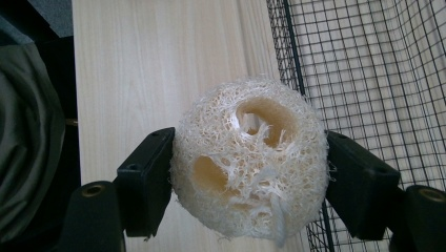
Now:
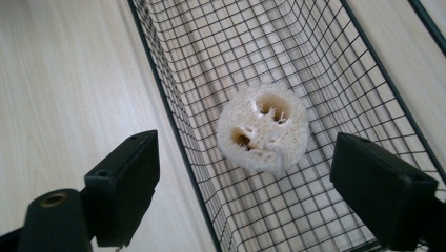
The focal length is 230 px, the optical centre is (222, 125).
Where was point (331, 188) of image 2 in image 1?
hidden
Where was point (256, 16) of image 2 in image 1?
[359, 15]
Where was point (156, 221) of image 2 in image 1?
hidden
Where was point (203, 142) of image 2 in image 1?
hidden
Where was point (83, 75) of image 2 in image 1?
[188, 38]
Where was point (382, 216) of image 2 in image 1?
on the gripper
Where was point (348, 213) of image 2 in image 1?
hidden
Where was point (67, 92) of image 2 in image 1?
[171, 52]
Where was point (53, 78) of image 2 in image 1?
[159, 35]
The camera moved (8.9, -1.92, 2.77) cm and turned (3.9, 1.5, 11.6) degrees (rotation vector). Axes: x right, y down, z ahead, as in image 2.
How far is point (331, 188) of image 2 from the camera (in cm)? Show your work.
Match in image 1: hidden, so can't triangulate
Depth by eye ~ 21.3 cm
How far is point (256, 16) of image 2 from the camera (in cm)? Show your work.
Match in image 1: (359, 15)
Lens distortion: small
Without the rotation = (359, 15) rotated by (-3.9, -1.5, -11.6) degrees = (325, 12)
Parallax in x = 325 - 256 = 69 px
Pixels from centre = 325 - 222 = 103 px
Depth = (focal length * move right - pixels from centre * move ahead) / parallax = (230 * 8.9 - 103 * 2.77) / 69 = (2047 - 285.31) / 69 = 1761.69 / 69 = 25.5 cm
